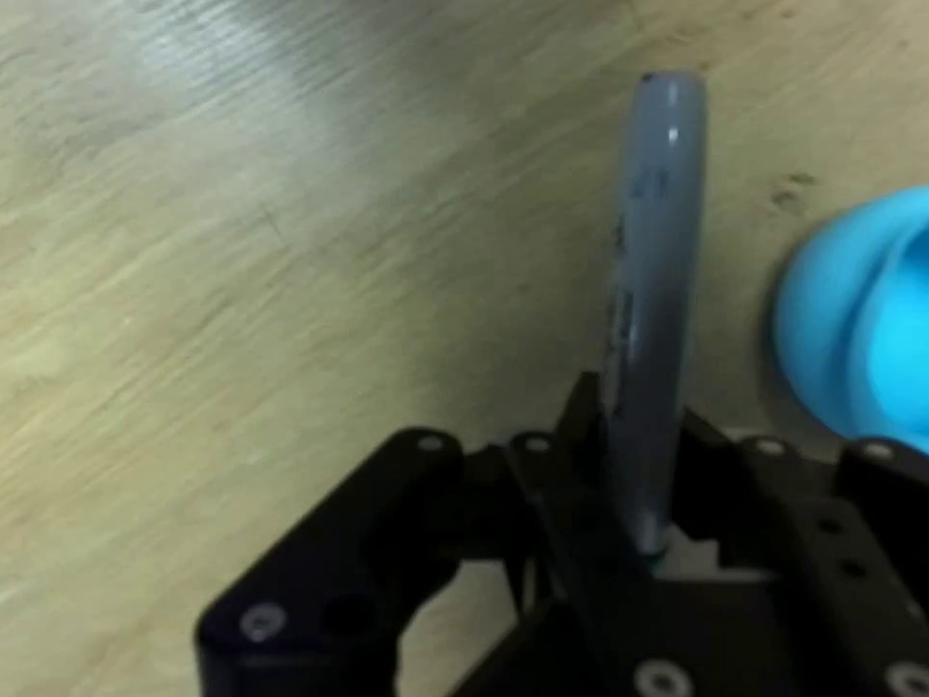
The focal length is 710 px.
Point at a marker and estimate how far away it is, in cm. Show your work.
Pixel: (658, 243)
Endpoints: (610, 313), (687, 320)
Apparent span = √((687 - 610)² + (320 - 313)²) = 77 px
Real span ≈ 1.3 cm
Depth = focal length × real span / apparent span = 710 × 1.3 / 77 = 12.0 cm
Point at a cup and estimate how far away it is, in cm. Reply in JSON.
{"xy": [821, 319], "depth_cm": 25.0}
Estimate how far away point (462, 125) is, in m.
0.259
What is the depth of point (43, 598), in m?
0.292
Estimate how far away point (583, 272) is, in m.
0.279
